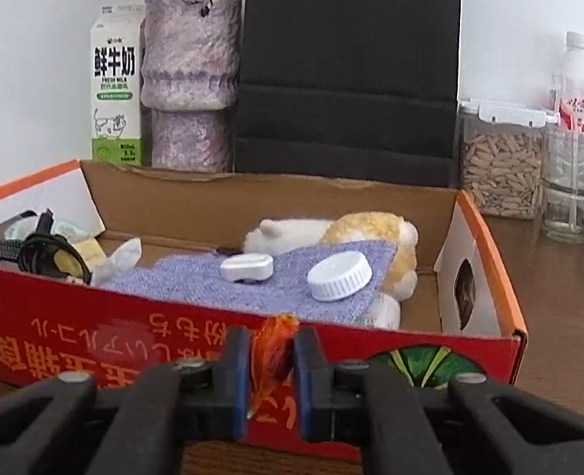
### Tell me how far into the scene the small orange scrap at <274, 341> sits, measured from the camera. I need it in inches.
Looks like 5.2 in.

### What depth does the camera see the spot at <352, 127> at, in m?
Approximately 0.596 m.

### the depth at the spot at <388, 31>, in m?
0.554 m or so.

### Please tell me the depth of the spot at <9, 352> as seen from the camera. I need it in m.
I'd estimate 0.238 m.

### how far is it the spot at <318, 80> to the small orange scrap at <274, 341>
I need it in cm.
I'd say 50.4 cm.

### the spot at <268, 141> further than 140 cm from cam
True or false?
false

